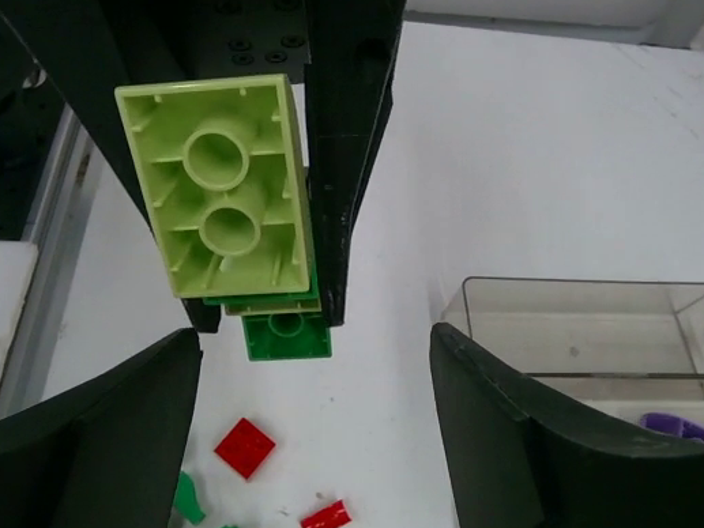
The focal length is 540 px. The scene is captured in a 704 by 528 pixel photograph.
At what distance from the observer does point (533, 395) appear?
0.09m

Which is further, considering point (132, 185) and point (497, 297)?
point (497, 297)

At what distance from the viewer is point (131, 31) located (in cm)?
11.3

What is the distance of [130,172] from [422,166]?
0.43 m

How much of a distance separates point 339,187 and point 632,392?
389 mm

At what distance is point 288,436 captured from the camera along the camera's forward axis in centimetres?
39.6

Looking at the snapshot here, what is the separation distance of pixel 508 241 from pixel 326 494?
28.0 centimetres

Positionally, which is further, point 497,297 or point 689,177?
point 689,177

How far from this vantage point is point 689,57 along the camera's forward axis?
685 mm

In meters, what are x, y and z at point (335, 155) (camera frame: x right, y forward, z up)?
(-0.004, 0.130, 0.026)

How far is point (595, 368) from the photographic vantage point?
18.05 inches

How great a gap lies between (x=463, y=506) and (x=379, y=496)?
29.6cm

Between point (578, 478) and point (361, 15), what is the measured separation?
0.300 feet

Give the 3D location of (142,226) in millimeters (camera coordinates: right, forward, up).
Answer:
(-184, 465, 33)

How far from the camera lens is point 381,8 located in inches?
4.24

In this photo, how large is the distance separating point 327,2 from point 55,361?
388 millimetres

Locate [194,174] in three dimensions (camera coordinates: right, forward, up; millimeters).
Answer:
(-33, 112, 19)

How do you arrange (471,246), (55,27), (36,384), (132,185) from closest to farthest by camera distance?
(55,27) < (132,185) < (36,384) < (471,246)

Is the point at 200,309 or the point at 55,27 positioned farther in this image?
the point at 200,309

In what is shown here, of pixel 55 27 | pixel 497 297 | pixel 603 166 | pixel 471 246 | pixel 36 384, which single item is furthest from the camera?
pixel 603 166

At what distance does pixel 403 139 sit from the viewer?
555 millimetres

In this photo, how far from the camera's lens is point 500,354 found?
0.45m

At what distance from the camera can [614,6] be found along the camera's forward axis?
2.495 ft
